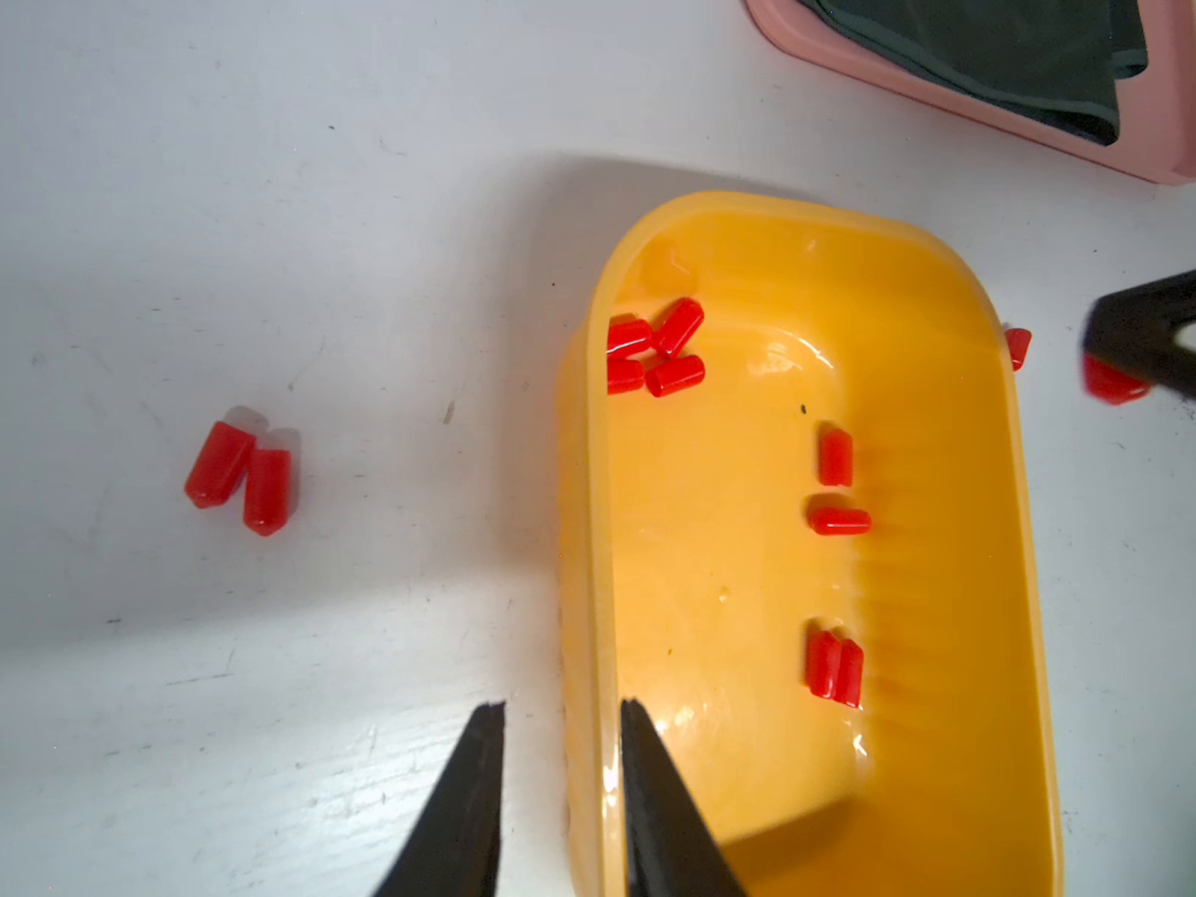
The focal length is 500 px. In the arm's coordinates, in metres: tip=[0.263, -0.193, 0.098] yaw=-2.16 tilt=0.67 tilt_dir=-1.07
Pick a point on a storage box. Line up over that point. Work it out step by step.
Storage box: pixel (940, 544)
Where the gripper would land: (480, 622)
Gap right in the image: about 0.172 m
Gap up in the image: about 0.022 m
Image right, in the arm's axes = (cos(yaw), sin(yaw)) = (cos(-2.16), sin(-2.16)) = (-0.556, -0.831)
Image up, in the arm's axes = (-sin(yaw), cos(yaw)) = (0.831, -0.556)
Move = gap right * image right + gap up * image up = 0.172 * (-0.556, -0.831) + 0.022 * (0.831, -0.556) = (-0.077, -0.155) m
Target = tip + move = (0.263, -0.193) + (-0.077, -0.155) = (0.186, -0.348) m
Distance to move = sqrt((-0.077)^2 + (-0.155)^2) = 0.173 m
Lined up already (within 0.02 m)? 0.173 >= 0.02, so no
